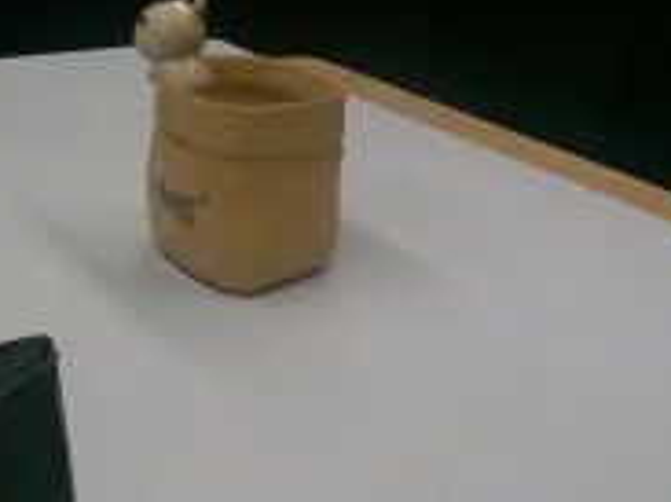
<question>Taking the spot at pixel (93, 240) as the closer one, how much farther is the spot at pixel (665, 141) in cm? Round it.</question>
<answer>127 cm.</answer>
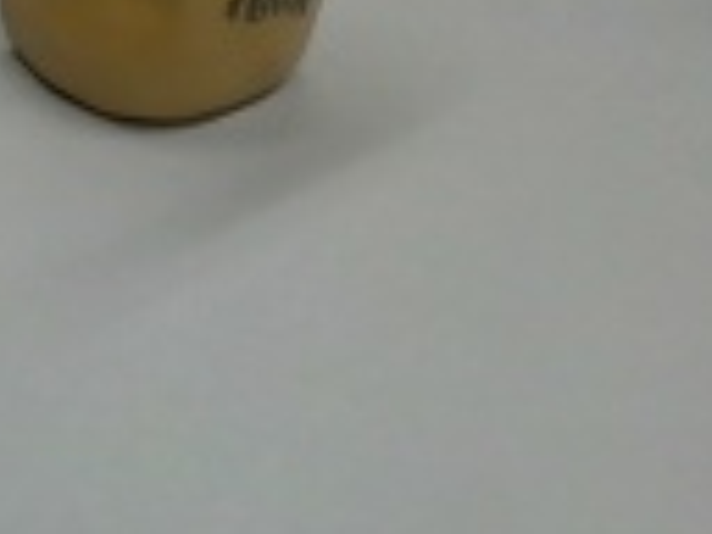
<question>Taking the spot at pixel (275, 442) as the closer one, how much farther is the spot at pixel (520, 303) in cm? Round it.</question>
<answer>6 cm.</answer>
